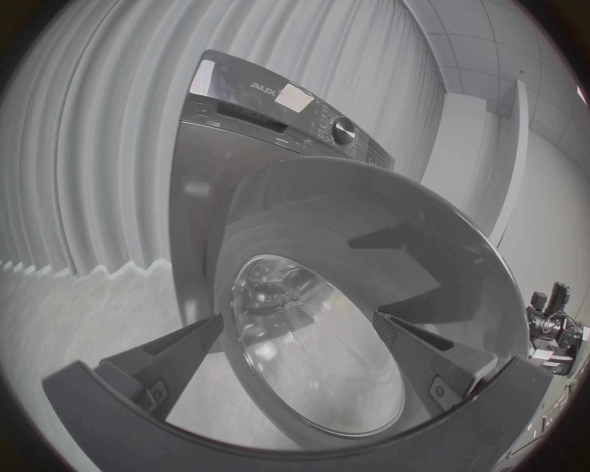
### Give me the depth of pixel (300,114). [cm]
24.0 centimetres

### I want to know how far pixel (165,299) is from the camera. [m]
0.599 metres

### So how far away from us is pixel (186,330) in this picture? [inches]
2.6 inches

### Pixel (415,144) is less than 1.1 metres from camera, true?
no

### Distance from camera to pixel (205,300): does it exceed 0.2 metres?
yes

